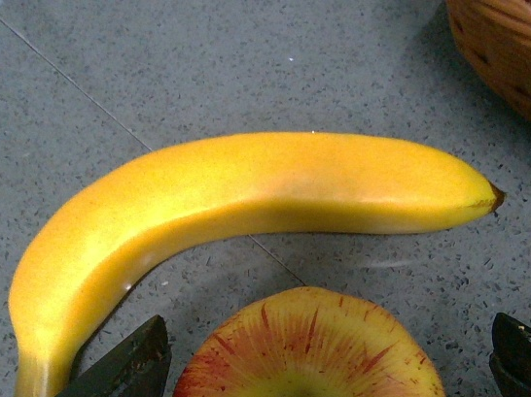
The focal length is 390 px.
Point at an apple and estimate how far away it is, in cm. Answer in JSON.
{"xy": [311, 378], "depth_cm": 8.1}
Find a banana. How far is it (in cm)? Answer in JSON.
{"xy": [184, 196], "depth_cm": 13.8}
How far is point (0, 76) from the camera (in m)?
0.224
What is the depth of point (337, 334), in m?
0.084
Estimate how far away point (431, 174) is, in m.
0.134
